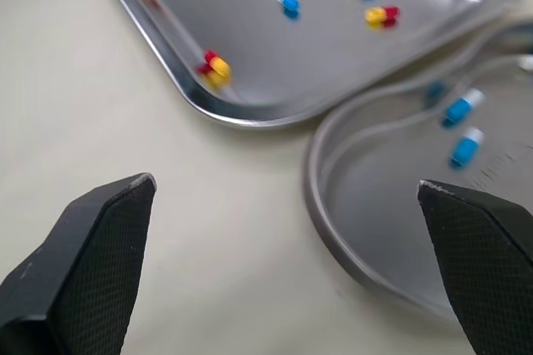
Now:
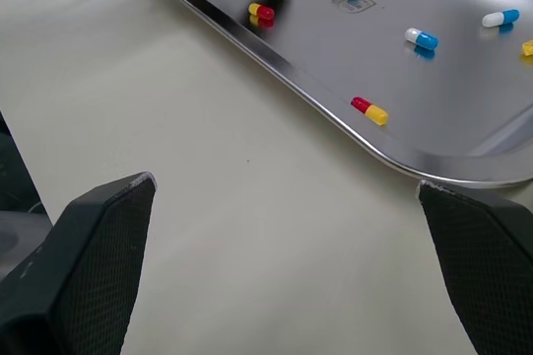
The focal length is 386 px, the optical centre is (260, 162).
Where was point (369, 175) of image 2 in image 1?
[200, 117]
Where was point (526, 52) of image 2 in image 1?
[369, 19]
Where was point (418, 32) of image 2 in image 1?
out of view
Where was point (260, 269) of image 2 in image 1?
[96, 184]
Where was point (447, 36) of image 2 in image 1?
[315, 0]
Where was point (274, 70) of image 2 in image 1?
[139, 25]
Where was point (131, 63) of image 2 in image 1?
[45, 11]
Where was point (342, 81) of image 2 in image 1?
[210, 37]
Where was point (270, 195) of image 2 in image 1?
[121, 130]
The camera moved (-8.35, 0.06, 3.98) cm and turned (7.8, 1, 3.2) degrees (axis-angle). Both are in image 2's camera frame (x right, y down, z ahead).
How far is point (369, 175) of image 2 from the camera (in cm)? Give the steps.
Match in image 1: (200, 117)
Lens distortion: small
Corrected for the turn = (200, 117) rotated by (-7.8, -1, -3.2) degrees = (193, 173)
Parallax in x = 193 − 369 = -176 px
Pixels from centre = 193 − 260 = -67 px
Depth = (focal length × move right − pixels from centre × move ahead) / parallax = (386 × (-8.35) − (-67) × 3.98) / (-176) = (-3223.1 − (-266.66)) / (-176) = -2956.44 / (-176) = 16.8 cm
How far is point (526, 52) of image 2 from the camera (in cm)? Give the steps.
Match in image 1: (369, 19)
Lens distortion: small
Corrected for the turn = (369, 19) rotated by (-7.8, -1, -3.2) degrees = (351, 71)
Parallax in x = 351 − 526 = -175 px
Pixels from centre = 351 − 260 = 91 px
Depth = (focal length × move right − pixels from centre × move ahead) / parallax = (386 × (-8.35) − 91 × 3.98) / (-175) = (-3223.1 − 362.18) / (-175) = -3585.28 / (-175) = 20.5 cm
